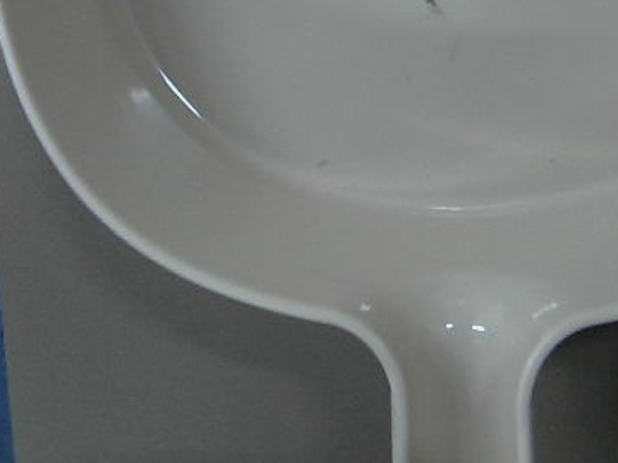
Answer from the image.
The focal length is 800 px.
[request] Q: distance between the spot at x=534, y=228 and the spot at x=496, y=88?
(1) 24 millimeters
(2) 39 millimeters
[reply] (2)
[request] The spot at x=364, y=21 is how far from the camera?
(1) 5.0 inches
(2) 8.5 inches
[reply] (2)
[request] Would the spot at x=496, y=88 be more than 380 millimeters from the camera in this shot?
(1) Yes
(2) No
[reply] (2)
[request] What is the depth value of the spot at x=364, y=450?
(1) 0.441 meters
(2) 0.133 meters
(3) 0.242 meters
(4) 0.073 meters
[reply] (3)
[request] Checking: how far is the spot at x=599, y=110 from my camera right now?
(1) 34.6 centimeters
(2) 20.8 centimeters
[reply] (2)
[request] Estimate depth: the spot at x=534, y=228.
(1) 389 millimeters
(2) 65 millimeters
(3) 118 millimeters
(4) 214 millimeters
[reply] (4)
